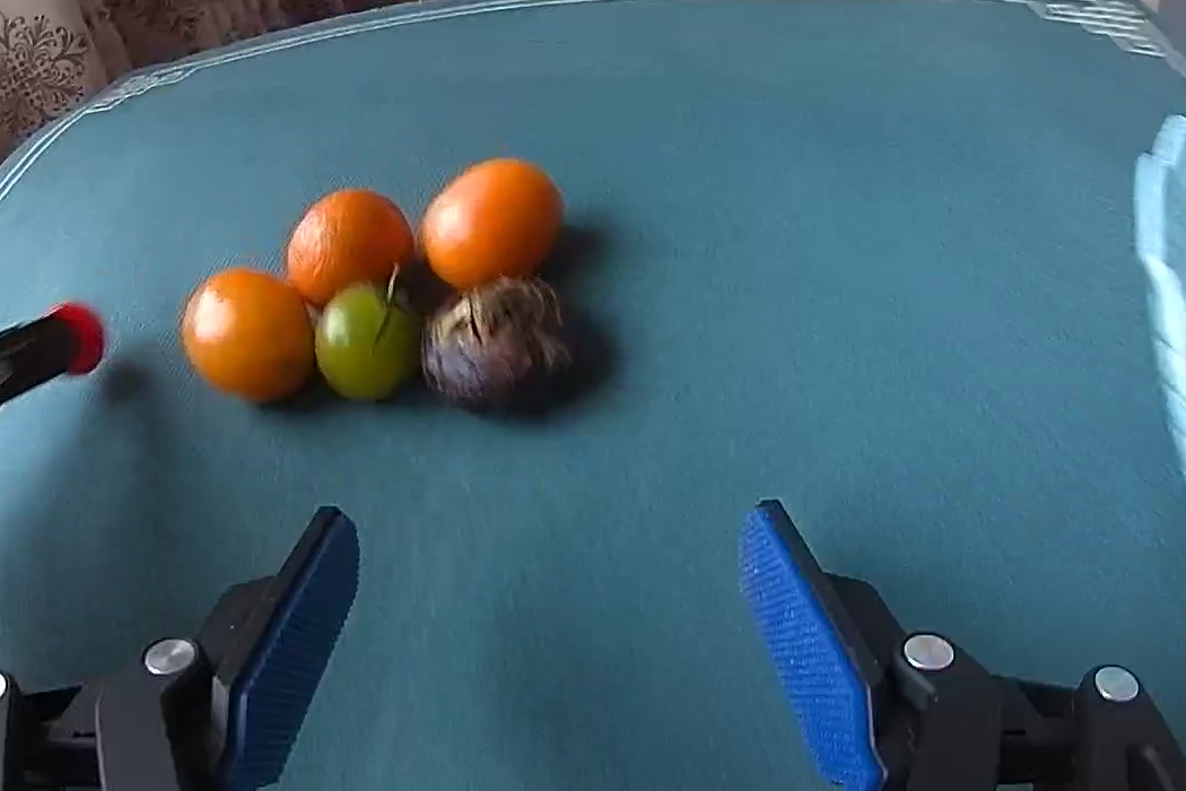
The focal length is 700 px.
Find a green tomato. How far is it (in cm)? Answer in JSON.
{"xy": [364, 336], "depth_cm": 17.3}
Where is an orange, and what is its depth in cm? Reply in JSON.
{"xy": [496, 218], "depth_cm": 18.3}
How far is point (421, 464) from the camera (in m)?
0.169
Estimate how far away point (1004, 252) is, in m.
0.181
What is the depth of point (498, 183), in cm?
18.6
